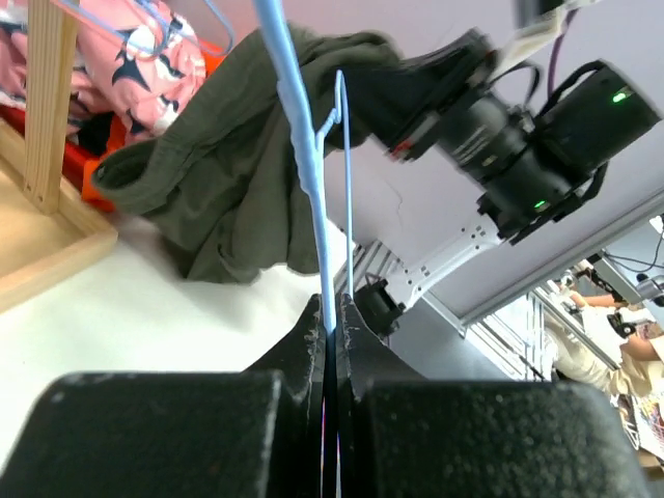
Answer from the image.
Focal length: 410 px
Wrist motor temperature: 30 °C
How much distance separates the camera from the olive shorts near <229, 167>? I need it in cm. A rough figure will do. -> About 48 cm.
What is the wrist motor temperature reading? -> The wrist motor temperature is 30 °C.
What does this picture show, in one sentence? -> It shows a robot's gripper holding a thin light blue piece near some clothes on a white surface, with another robot arm nearby.
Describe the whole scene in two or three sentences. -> A dark gripper at the bottom of the view holds a thin light blue piece, with a white surface and an olive green cloth beyond it. Pink patterned fabric, something orange-red and a wooden frame are on the left. A black robot arm with small green lights is at the upper right, and a cluttered room is behind it.
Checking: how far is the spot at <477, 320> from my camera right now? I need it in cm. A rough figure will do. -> About 94 cm.
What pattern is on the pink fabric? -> Dark, pointed shapes with white
